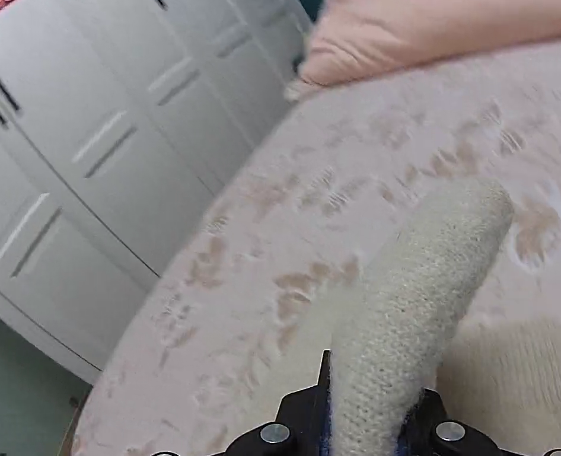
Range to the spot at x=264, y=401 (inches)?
Around 13 in.
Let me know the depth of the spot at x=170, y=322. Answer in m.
Around 0.54 m.
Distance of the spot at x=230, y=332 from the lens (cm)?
Around 43 cm.
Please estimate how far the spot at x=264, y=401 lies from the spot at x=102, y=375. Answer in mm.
Around 399 mm.
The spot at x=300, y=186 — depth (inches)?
Around 24 in.
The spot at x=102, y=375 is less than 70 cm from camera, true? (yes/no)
Yes.
